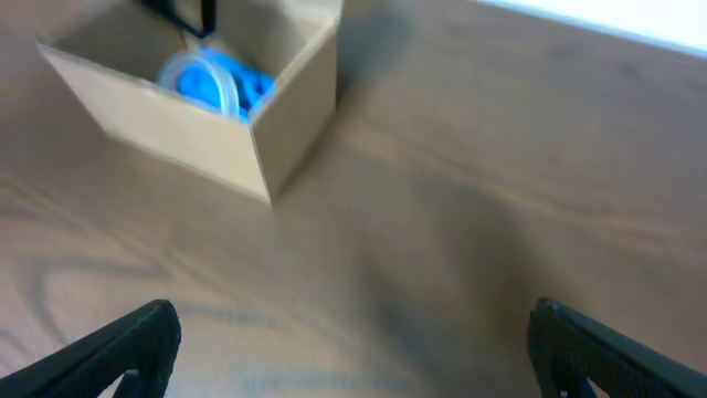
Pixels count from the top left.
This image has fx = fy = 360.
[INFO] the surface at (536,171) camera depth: 351 millimetres
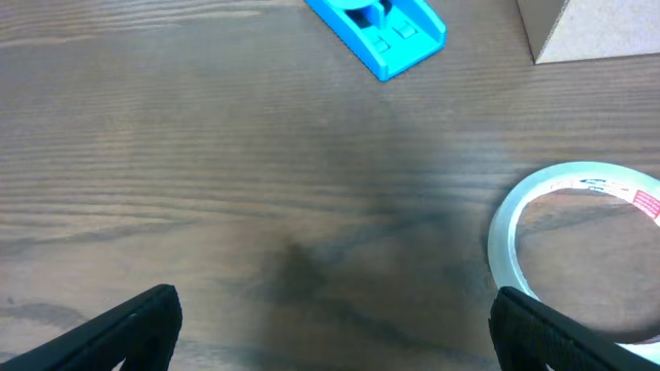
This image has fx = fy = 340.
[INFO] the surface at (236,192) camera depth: 205 millimetres
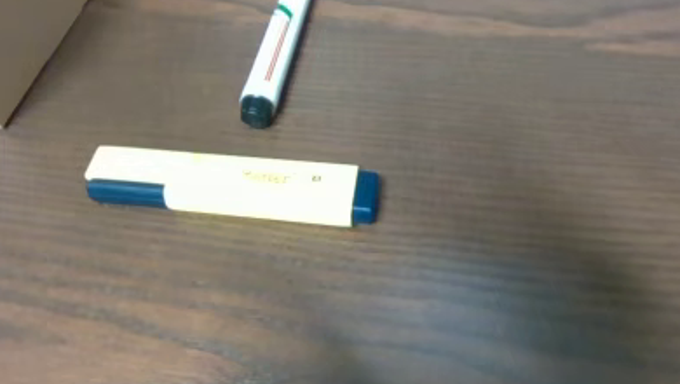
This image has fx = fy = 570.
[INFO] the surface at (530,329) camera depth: 197 millimetres
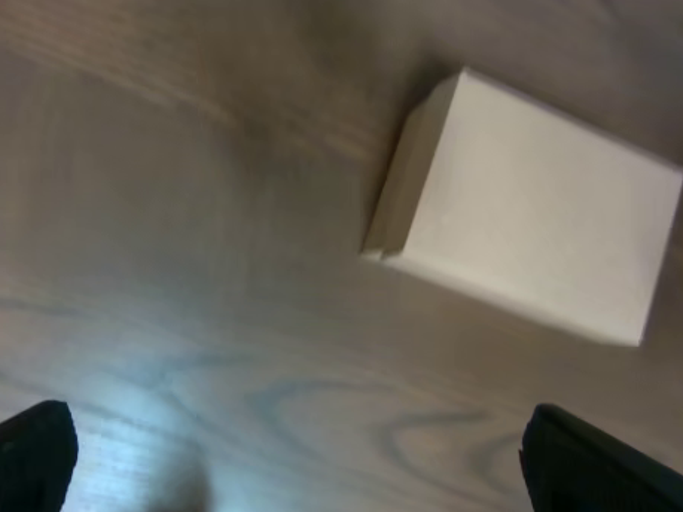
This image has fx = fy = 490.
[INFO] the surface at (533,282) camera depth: 349 millimetres
